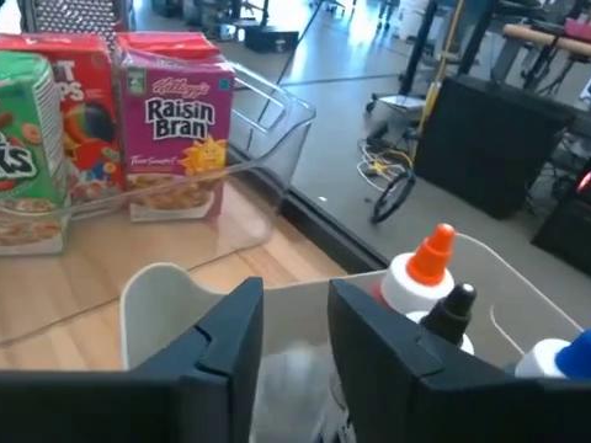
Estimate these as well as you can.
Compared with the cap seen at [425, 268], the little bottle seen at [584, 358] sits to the right in the photo.
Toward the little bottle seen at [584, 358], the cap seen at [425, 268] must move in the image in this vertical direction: down.
